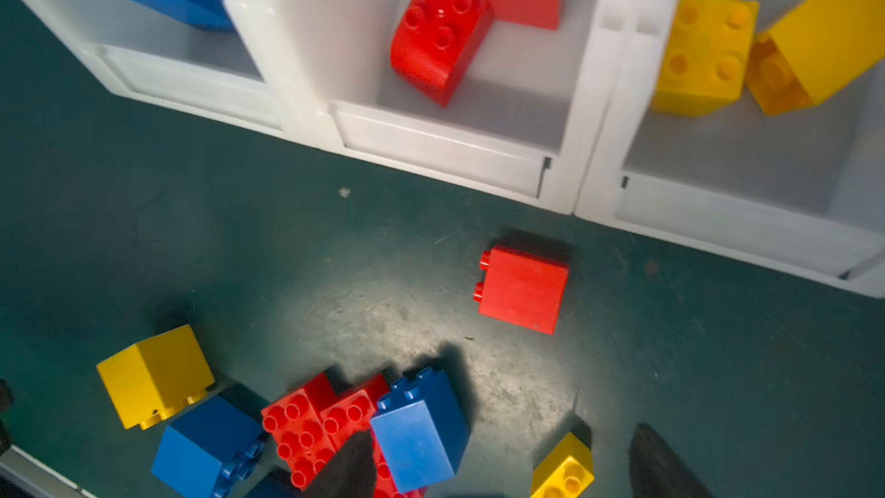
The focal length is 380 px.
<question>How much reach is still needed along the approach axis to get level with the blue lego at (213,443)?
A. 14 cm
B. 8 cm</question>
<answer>B.</answer>
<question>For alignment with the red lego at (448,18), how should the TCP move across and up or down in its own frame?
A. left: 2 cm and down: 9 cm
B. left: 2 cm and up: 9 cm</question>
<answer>B.</answer>
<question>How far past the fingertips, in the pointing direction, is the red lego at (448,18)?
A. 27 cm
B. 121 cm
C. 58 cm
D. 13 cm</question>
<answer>D.</answer>
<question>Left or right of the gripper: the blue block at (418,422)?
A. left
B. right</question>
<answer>A.</answer>
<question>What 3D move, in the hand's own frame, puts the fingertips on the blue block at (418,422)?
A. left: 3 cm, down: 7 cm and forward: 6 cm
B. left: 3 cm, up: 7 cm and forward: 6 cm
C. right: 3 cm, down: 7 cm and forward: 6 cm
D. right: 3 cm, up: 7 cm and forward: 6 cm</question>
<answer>A.</answer>
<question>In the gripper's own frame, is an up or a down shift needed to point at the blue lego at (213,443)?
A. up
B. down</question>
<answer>B.</answer>
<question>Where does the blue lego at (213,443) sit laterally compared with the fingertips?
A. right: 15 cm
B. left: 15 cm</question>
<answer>B.</answer>
